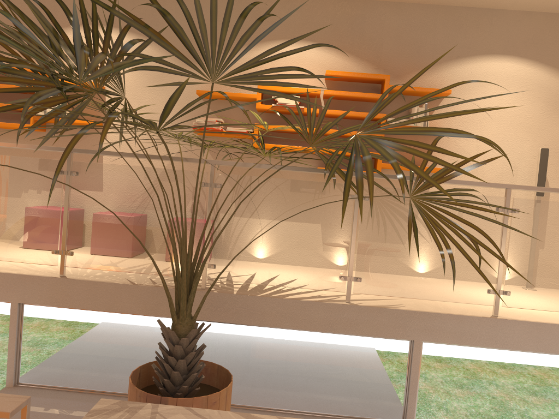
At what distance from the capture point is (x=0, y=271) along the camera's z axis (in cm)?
337

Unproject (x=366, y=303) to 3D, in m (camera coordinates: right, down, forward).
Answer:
(0.60, 0.65, 3.34)

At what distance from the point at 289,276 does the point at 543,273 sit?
1.70 meters

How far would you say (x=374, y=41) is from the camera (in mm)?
4619

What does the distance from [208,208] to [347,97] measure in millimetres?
1938

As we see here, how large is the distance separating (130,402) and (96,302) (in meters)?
1.17

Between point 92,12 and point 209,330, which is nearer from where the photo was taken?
point 92,12

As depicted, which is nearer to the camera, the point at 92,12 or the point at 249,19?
the point at 92,12

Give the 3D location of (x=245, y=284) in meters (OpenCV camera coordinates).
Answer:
(-0.26, 0.56, 3.64)

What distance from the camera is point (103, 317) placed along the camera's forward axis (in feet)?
11.1

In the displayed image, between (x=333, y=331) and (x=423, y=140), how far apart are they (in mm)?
2262

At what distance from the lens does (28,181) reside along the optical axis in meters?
3.35

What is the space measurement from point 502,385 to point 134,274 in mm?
2738

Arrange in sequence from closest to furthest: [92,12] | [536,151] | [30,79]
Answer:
[92,12]
[30,79]
[536,151]

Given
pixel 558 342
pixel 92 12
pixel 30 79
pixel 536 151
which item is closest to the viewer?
pixel 92 12

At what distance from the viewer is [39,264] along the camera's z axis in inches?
133

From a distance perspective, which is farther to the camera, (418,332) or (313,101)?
(313,101)

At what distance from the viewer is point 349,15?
4621 millimetres

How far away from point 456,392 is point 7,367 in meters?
3.11

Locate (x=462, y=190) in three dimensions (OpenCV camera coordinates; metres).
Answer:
(1.03, -0.11, 2.73)

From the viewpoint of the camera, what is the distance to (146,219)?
3.33m

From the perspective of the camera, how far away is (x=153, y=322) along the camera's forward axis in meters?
3.36

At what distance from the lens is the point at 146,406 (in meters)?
2.31
